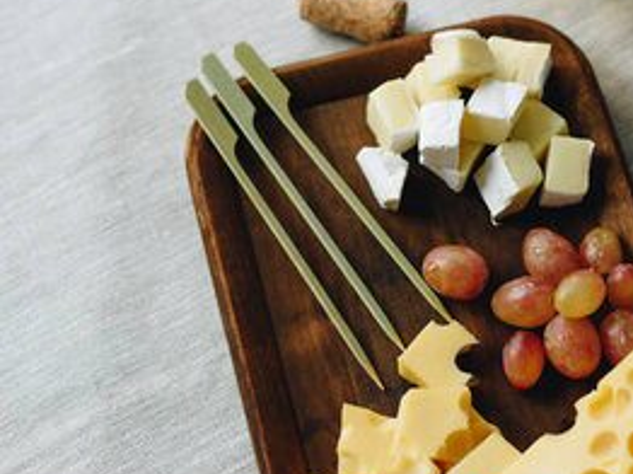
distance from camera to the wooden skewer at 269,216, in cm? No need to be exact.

77cm

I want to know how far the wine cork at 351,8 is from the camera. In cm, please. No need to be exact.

82cm

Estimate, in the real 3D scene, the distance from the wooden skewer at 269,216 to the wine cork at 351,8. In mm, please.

94mm

